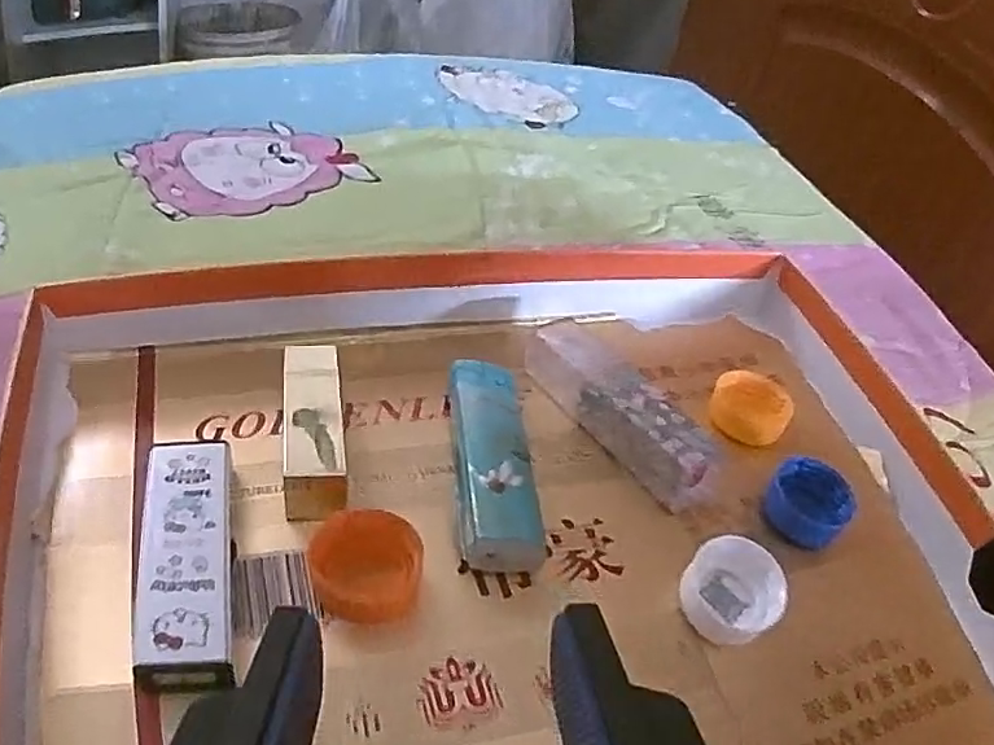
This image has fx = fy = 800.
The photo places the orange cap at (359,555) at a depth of 210 mm.
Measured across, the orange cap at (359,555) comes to 30 mm.
